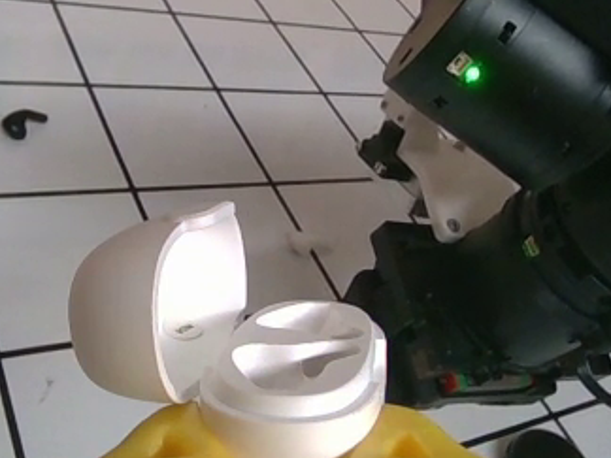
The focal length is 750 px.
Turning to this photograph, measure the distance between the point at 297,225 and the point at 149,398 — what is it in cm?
39.6

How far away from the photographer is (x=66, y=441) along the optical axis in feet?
1.044

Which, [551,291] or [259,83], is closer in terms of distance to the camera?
[551,291]

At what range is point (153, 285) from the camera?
3.20 inches

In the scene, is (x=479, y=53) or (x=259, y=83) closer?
(x=479, y=53)

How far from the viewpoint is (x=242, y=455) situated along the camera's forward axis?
0.081m

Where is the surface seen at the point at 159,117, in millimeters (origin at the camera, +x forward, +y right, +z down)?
(499, -99, -76)

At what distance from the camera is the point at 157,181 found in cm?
45.5

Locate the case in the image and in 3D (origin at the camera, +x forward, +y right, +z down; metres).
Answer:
[283, 392], at (0.083, -0.002, 0.018)

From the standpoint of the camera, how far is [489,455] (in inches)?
16.14

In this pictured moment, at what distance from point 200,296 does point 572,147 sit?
0.502ft

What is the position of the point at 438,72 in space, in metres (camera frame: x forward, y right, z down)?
(0.213, 0.038, -0.045)

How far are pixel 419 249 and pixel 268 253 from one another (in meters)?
0.168

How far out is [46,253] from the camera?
0.382 metres

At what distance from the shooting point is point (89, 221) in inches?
16.13

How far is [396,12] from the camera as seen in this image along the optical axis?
78.8 centimetres

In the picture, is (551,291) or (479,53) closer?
(479,53)
